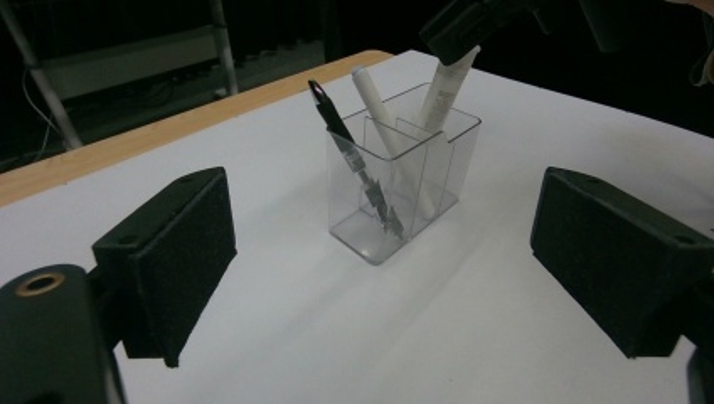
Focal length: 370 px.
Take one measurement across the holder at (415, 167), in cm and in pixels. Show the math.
Actual size ≈ 14.7 cm
Edge pixels: (329, 218), (460, 111)
Size in pixels = sqrt((460 - 329)^2 + (218 - 111)^2) = 169 px
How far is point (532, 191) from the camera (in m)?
0.377
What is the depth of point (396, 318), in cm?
25.9
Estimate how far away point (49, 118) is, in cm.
148.3
